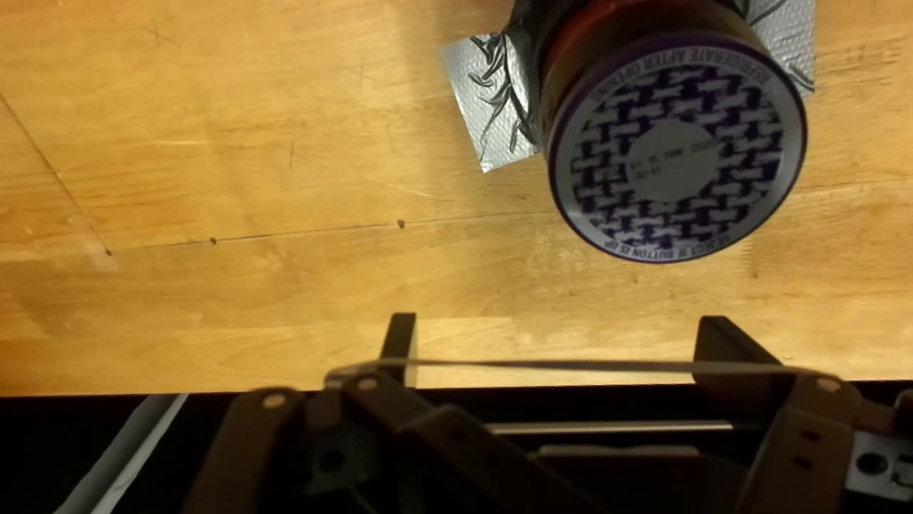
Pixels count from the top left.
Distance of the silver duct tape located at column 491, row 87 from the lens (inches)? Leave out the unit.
10.8
